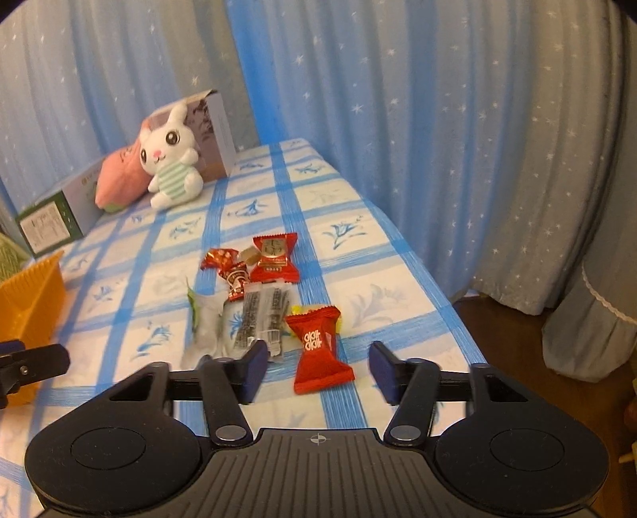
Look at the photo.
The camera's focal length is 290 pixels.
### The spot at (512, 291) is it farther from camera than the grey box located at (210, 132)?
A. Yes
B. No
A.

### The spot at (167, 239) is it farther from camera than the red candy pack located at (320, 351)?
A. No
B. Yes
B.

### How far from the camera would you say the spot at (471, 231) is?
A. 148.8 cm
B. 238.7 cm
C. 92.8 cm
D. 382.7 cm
C.

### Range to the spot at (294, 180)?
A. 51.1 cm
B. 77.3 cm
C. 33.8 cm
A.

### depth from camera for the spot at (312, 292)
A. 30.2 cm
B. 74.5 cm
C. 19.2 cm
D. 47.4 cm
A.

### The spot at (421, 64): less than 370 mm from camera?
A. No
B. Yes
A.

